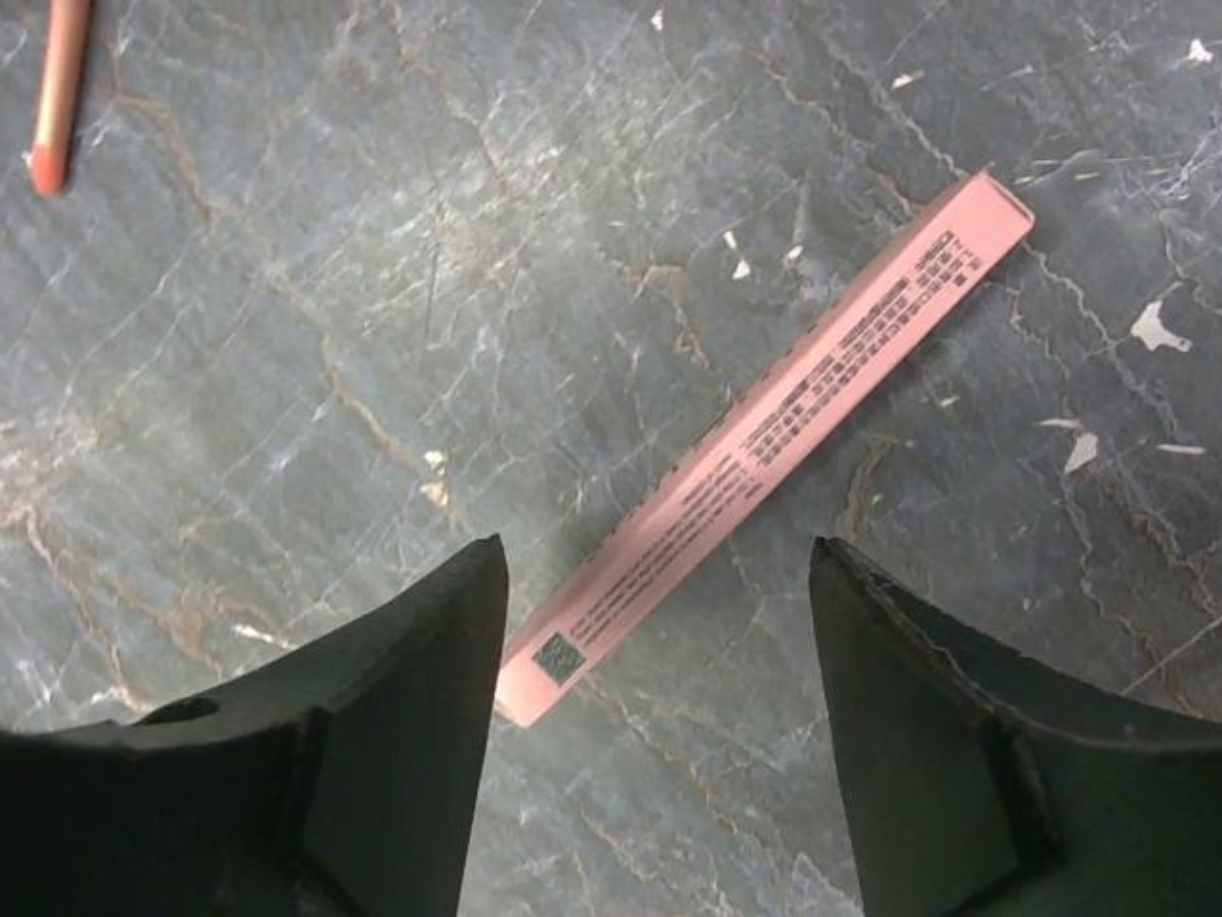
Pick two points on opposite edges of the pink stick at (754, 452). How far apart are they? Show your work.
True span ~ 1.5 cm
Endpoints: (723, 421), (783, 480)
Apparent span = sqrt((783 - 723)**2 + (480 - 421)**2) = 84 px
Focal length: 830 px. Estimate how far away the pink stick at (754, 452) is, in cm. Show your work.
Depth = focal length * true span / apparent span = 830 * 1.5 / 84 = 14.8 cm
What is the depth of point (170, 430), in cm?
18.2
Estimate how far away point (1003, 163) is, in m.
0.146
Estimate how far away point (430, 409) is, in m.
0.172
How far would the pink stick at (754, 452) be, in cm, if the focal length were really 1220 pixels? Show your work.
Depth = focal length * true span / apparent span = 1220 * 1.5 / 84 = 21.8 cm
